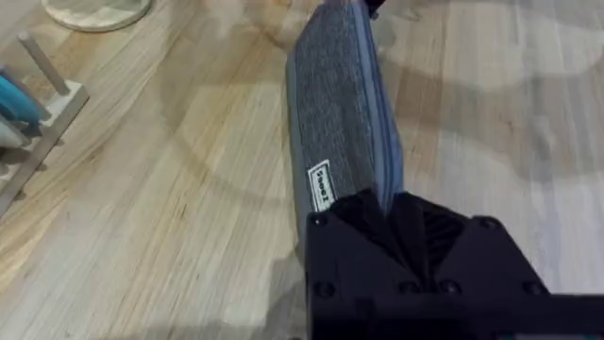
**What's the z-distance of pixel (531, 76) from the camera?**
0.391 meters

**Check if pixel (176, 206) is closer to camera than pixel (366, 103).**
no

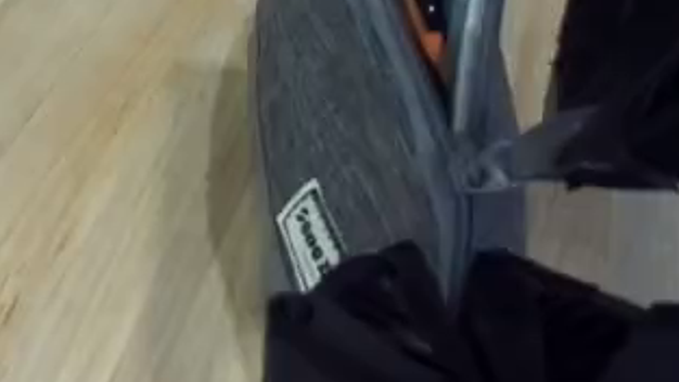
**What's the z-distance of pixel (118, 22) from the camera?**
0.349 meters

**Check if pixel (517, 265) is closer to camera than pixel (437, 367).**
no

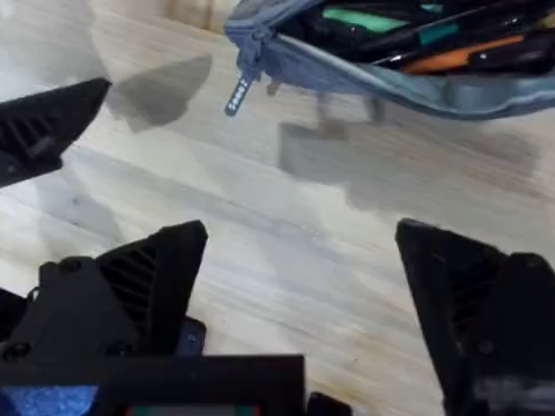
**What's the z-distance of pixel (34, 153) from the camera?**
0.230 meters

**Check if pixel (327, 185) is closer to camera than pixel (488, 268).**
no

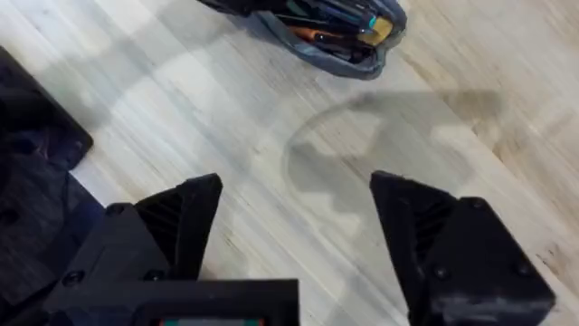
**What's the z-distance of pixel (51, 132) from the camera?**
0.483 meters

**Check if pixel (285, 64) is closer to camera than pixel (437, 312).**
no

